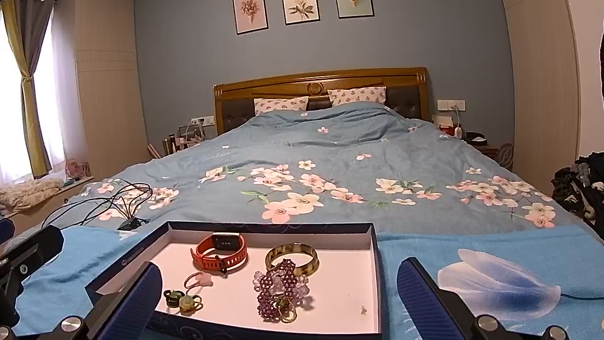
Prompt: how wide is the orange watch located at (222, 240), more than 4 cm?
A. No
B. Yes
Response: B

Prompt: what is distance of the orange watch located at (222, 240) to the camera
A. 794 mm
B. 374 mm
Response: B

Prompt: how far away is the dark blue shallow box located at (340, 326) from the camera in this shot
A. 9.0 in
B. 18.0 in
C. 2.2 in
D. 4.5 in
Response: A

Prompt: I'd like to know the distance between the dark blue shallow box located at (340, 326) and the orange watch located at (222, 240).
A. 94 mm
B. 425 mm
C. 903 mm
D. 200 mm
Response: D

